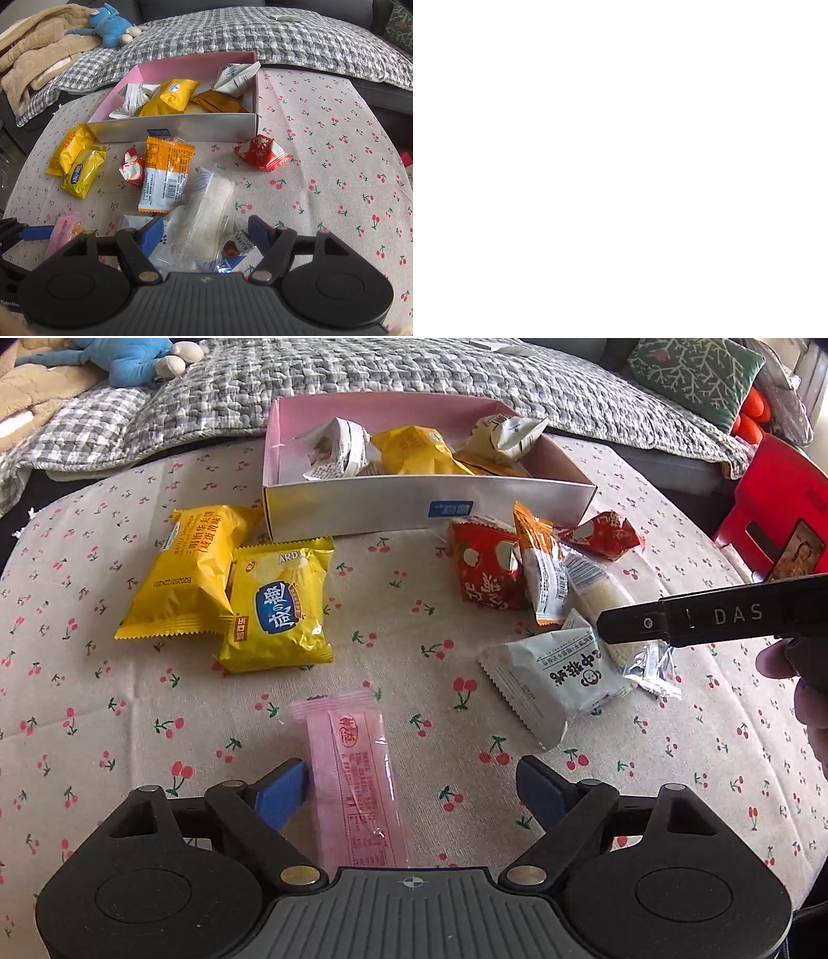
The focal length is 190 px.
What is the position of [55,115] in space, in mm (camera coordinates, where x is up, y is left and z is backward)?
(182, 450, -426)

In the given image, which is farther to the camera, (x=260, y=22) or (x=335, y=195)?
(x=260, y=22)

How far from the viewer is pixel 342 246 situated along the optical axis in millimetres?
65

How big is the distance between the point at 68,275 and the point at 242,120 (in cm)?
20.6

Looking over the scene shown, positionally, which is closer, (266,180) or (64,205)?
(266,180)

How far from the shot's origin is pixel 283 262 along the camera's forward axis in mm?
63

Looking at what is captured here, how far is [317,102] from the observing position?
0.259 m

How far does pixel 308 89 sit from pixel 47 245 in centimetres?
49.8

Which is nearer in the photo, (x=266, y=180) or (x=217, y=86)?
(x=266, y=180)

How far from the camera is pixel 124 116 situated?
27.9cm

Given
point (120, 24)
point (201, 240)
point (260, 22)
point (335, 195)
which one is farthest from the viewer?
point (120, 24)

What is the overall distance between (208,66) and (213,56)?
0.026 meters

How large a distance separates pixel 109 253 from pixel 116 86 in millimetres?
331

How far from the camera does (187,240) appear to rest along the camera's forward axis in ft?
0.476

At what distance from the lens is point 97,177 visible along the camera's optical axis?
25.6 cm

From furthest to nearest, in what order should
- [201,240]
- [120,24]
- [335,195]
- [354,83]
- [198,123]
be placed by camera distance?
[120,24] → [354,83] → [198,123] → [335,195] → [201,240]

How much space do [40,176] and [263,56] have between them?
521mm

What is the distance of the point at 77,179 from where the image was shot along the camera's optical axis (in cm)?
23.4

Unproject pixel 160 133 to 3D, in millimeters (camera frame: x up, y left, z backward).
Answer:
(56, 58, -246)

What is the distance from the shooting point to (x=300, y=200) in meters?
0.181

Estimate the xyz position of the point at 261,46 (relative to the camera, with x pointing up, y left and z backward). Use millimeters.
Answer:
(262, -115, -313)

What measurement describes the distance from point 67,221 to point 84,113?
0.301m

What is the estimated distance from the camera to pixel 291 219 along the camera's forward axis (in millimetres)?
172
